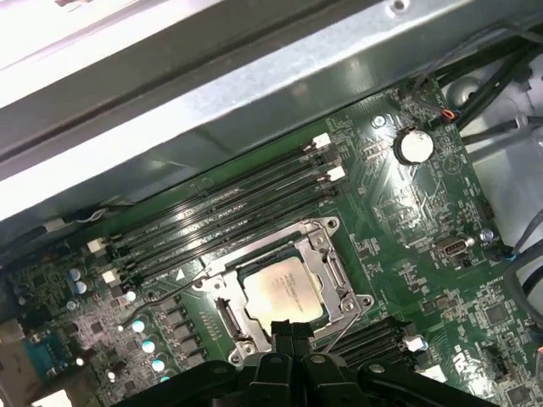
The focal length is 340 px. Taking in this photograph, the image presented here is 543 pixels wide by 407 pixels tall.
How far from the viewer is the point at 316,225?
21.6 centimetres

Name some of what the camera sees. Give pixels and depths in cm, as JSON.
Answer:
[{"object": "dark metal-framed socket", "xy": [335, 272], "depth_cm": 21.4}, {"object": "cpu", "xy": [284, 292], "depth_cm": 21.3}, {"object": "green board", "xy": [399, 228], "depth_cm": 21.9}]

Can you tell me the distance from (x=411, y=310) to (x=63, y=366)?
23.7 centimetres

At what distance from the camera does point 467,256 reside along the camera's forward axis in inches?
8.32

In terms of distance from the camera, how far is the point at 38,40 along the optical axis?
22.5 cm

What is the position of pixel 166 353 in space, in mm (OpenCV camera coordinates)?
(-71, 98, 225)

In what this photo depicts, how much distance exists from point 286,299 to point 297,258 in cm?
2.8

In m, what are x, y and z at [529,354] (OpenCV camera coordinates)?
(0.175, 0.100, 0.224)

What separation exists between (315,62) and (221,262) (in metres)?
0.172

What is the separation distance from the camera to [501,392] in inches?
8.91

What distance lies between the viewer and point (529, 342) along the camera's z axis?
0.224m

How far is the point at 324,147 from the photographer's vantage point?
20.6 cm

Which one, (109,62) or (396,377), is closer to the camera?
(109,62)

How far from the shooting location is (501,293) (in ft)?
0.727

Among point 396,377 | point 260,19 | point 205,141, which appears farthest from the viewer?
point 205,141

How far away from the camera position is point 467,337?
0.224m

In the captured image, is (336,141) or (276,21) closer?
(276,21)

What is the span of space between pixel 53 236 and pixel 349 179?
0.182 metres
